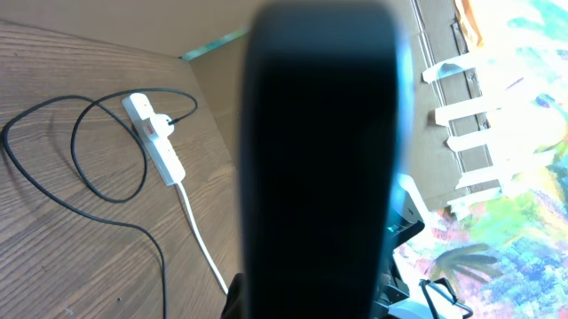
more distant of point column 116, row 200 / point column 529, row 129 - Point column 529, row 129
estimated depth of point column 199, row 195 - 75 cm
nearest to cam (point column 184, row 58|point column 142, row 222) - Point column 142, row 222
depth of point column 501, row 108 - 93 cm
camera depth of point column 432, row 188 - 102 cm
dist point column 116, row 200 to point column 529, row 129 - 119 cm
